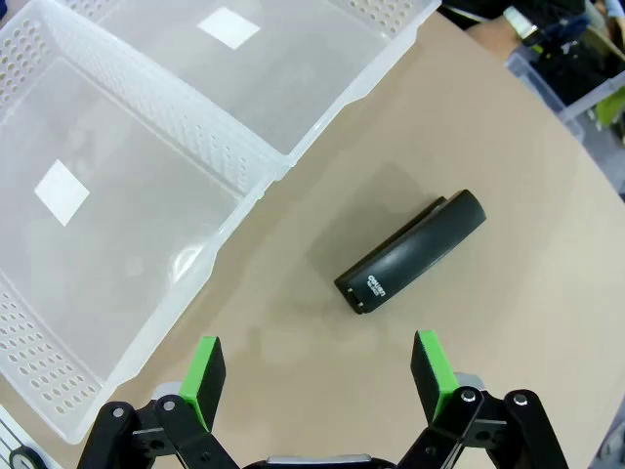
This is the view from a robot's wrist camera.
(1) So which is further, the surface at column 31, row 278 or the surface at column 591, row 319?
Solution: The surface at column 591, row 319
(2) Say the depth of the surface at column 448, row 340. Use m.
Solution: 0.272m
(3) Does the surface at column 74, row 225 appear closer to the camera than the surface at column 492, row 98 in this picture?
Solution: Yep
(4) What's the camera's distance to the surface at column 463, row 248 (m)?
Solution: 0.285m
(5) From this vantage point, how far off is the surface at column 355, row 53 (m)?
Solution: 0.295m
